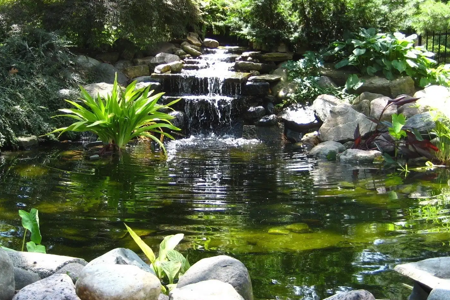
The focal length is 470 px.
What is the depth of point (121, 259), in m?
2.387
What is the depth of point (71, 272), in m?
2.424
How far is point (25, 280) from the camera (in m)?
2.311
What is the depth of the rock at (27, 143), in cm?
731.2
